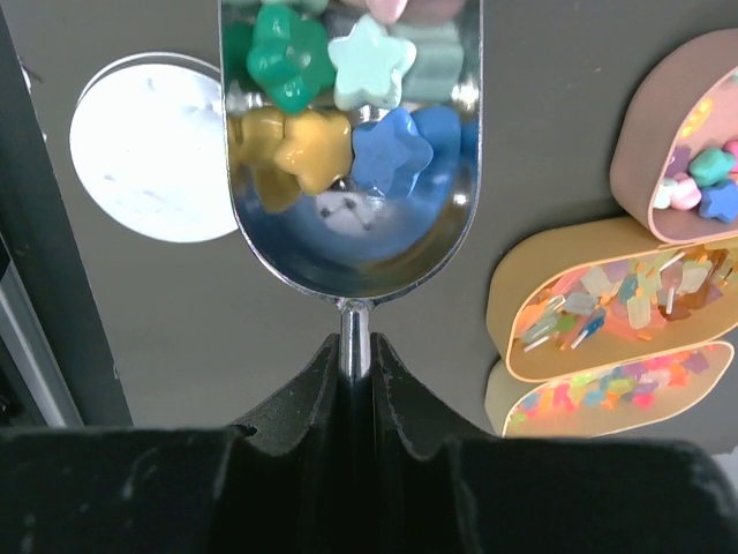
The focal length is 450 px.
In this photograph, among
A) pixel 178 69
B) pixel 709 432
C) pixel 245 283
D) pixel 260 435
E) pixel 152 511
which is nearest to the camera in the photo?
pixel 152 511

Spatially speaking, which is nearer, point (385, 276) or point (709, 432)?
point (385, 276)

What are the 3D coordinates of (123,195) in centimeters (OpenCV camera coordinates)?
(-10.9, -3.8, 20.0)

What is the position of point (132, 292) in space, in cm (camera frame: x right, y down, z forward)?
(-12.9, 0.6, 24.5)

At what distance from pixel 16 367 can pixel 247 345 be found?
0.427 ft

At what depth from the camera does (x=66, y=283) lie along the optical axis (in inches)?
9.57

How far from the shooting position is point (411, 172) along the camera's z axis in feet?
0.350

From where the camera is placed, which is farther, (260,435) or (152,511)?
(260,435)

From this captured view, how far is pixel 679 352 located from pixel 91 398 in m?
0.445

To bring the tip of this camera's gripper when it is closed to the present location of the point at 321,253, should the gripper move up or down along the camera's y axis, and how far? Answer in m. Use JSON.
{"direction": "up", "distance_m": 0.027}

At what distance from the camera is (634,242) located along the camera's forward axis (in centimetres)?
25.5

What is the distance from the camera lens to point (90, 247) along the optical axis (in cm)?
22.3

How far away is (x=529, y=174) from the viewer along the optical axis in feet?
0.832

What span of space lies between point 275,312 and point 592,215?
0.677 feet

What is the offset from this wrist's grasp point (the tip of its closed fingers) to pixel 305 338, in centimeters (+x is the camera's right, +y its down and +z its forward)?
(-3.8, 1.8, 14.7)

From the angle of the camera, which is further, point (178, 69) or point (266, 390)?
point (266, 390)

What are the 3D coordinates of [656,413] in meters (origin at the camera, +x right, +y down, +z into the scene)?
(0.255, 0.117, 0.396)

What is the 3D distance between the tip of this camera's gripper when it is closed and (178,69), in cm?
12.7

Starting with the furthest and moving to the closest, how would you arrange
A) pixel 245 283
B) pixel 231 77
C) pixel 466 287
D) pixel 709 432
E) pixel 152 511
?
pixel 709 432 > pixel 466 287 > pixel 245 283 > pixel 231 77 > pixel 152 511

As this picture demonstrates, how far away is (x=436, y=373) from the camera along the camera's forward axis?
1.148ft

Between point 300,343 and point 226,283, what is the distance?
0.223 ft

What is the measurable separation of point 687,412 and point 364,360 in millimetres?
545

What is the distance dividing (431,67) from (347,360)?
0.230 feet

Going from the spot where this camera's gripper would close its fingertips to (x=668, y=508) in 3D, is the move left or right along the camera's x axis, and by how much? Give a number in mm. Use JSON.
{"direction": "right", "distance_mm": 24}

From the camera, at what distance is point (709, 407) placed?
0.506 m

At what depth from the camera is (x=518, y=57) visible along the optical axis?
210 mm

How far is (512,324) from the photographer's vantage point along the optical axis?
26.6cm
